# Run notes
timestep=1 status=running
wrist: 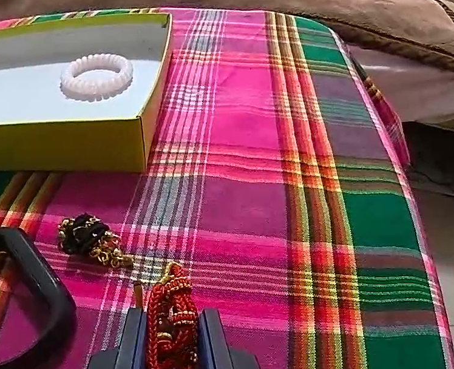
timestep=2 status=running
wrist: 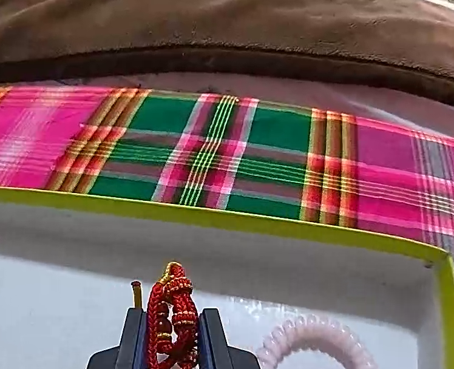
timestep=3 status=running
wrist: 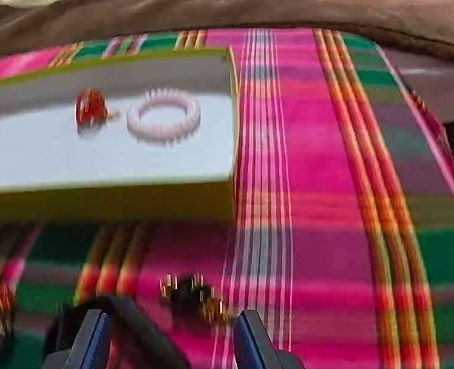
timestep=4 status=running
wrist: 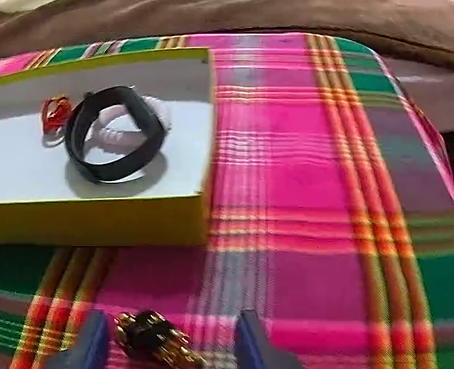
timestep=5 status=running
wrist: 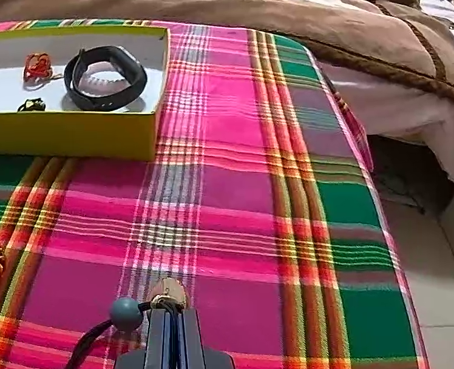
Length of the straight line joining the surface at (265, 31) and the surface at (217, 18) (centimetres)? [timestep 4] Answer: About 9.2 centimeters apart.
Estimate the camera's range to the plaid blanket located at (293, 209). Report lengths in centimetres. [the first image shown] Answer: The depth is 17.4 centimeters.
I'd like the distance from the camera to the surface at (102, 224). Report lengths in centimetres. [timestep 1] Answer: Close to 14.5 centimeters.
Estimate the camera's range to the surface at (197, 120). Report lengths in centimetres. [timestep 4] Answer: 24.1 centimeters or so.
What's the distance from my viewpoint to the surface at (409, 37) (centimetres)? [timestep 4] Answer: Approximately 59.7 centimeters.
